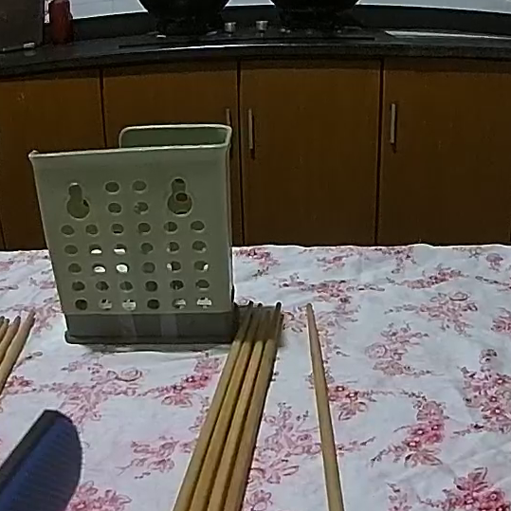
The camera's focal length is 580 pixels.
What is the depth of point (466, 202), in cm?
164.7
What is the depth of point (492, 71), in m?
1.499
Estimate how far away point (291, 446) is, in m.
0.310
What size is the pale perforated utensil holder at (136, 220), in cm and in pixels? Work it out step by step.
True size ~ 15.5 cm
Edge pixels: (130, 127), (134, 341)
Size in pixels = sqrt((134 - 130)**2 + (341 - 127)**2) = 214 px
